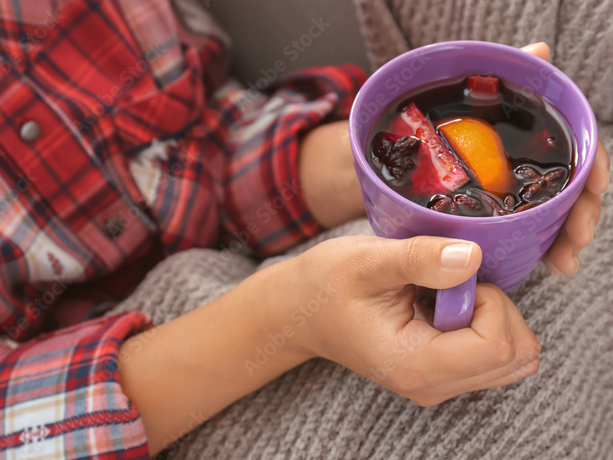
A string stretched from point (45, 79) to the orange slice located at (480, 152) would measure 26 cm.
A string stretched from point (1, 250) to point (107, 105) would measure 10 cm.
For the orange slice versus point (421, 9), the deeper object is point (421, 9).
